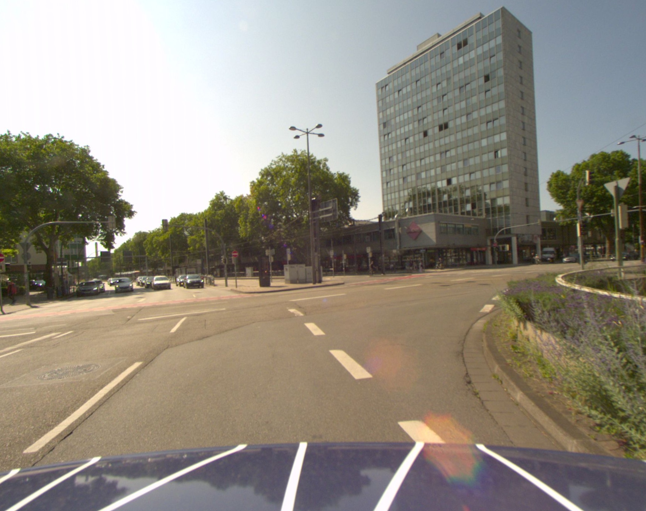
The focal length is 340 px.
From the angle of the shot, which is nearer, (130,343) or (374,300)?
(130,343)

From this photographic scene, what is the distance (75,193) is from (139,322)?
3531 cm

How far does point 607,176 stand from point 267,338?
278ft

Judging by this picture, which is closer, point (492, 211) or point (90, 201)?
point (90, 201)

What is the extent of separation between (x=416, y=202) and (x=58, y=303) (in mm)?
66956

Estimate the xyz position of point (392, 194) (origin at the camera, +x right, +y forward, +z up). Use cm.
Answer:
(1565, 8076, 1382)

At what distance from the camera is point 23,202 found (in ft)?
122

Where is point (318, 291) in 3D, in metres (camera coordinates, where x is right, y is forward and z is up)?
(-0.33, 22.18, -2.36)

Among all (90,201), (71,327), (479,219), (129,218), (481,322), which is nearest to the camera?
(481,322)

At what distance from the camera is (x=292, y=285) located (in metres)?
28.0

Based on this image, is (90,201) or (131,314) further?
(90,201)

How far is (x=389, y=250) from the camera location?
59.9m

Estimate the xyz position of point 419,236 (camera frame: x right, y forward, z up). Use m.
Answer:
(15.19, 56.09, 2.92)

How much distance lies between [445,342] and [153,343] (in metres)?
6.63

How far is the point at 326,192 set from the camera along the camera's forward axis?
61293 millimetres

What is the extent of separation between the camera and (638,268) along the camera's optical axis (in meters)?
12.3

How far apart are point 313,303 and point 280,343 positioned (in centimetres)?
686

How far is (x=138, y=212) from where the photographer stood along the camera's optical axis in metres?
48.6

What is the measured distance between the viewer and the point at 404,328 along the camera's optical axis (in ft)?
28.7

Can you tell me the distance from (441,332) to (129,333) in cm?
851

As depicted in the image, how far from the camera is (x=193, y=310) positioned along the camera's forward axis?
14748 mm

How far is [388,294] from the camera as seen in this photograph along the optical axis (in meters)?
16.7

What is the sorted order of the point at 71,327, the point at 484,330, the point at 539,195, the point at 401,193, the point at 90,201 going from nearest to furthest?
the point at 484,330 → the point at 71,327 → the point at 90,201 → the point at 539,195 → the point at 401,193
